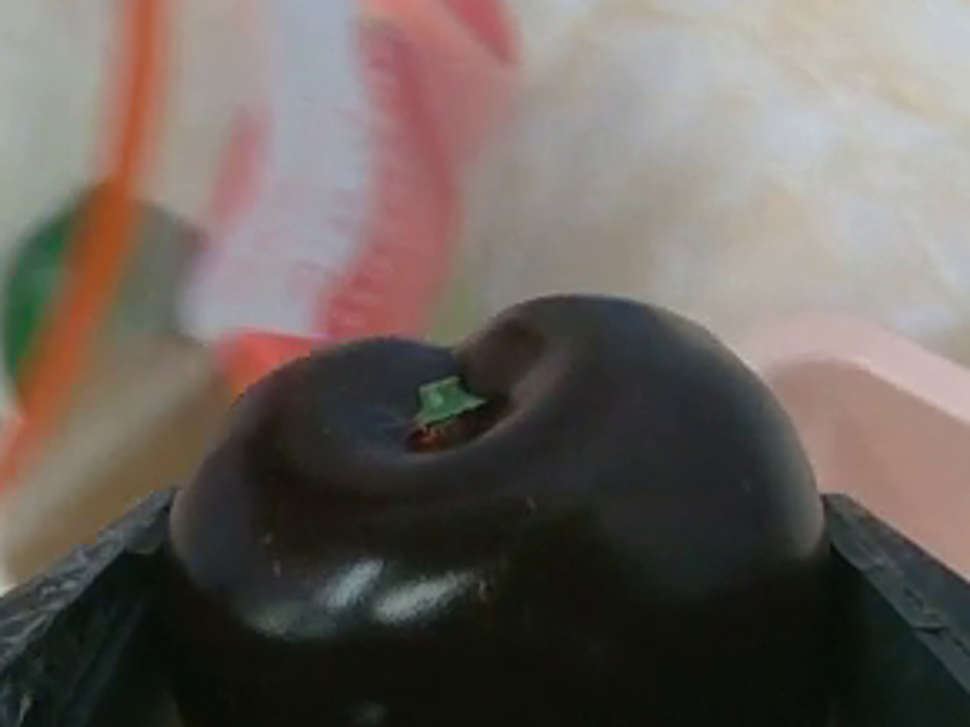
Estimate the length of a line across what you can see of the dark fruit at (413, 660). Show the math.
Actual size ~ 5.8 cm
Opposite edges: (188, 711), (826, 568)
Size in the image = sqrt((826 - 188)**2 + (711 - 568)**2) = 654 px
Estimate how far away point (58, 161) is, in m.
0.518
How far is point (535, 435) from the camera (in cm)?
11.1
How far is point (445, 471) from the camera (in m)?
0.110
